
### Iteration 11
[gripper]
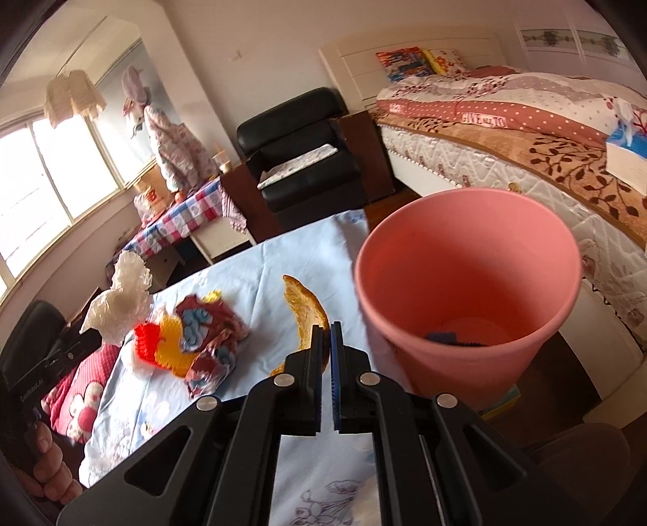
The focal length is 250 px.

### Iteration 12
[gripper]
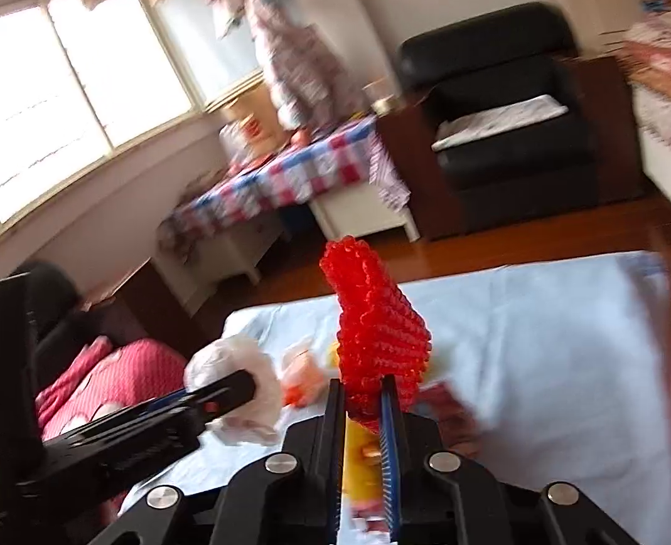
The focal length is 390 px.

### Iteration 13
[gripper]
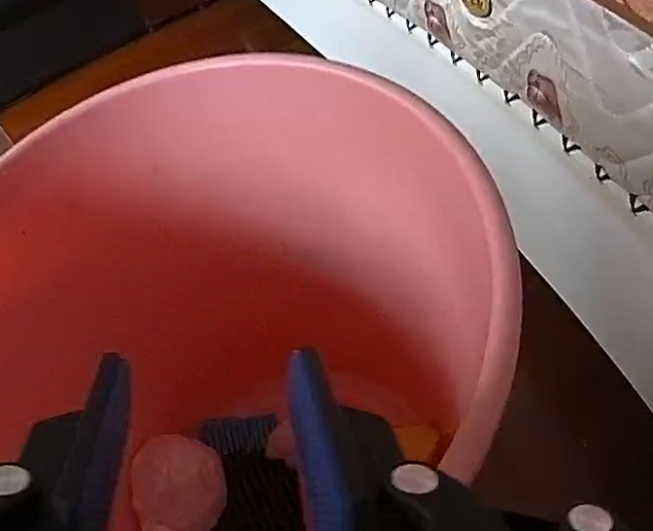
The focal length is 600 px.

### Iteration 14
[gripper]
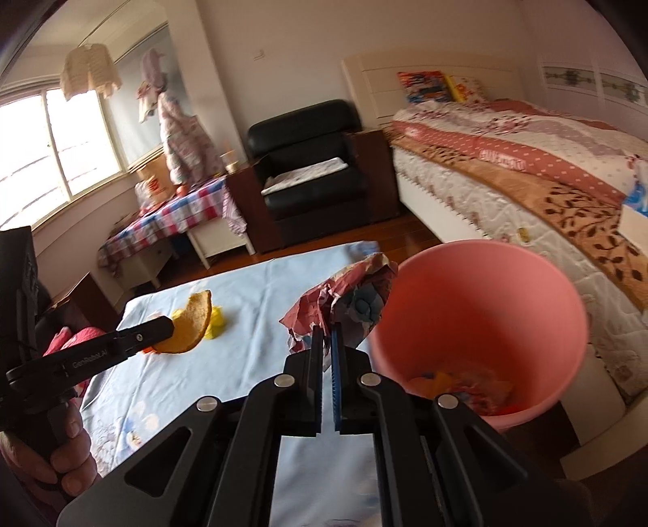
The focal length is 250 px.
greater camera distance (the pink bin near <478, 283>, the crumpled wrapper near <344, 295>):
pink bin
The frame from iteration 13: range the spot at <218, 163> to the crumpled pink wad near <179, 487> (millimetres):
183
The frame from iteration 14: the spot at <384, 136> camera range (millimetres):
1186
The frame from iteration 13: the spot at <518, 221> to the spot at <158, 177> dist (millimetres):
459
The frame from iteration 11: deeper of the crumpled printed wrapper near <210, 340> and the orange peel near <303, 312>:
crumpled printed wrapper
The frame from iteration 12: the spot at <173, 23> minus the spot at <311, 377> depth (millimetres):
1673
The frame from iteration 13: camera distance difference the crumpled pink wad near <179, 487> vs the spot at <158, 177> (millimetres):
56
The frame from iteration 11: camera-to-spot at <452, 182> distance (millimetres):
754
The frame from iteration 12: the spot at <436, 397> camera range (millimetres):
241
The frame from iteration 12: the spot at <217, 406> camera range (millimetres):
194
